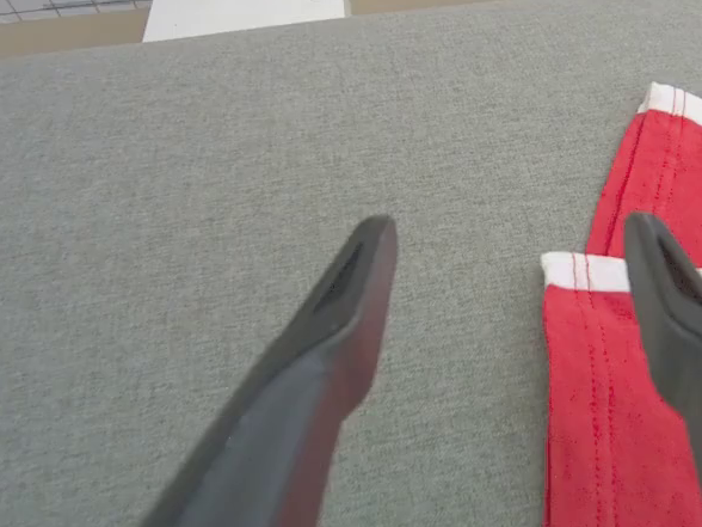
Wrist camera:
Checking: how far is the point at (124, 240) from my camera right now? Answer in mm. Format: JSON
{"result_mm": 244}
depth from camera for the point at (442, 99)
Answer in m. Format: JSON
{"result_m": 0.264}
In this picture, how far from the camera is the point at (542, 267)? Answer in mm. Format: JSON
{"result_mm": 206}
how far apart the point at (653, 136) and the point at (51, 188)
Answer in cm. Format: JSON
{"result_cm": 25.1}
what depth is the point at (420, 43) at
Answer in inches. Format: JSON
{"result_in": 11.7}
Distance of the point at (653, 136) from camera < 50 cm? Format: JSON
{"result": true}
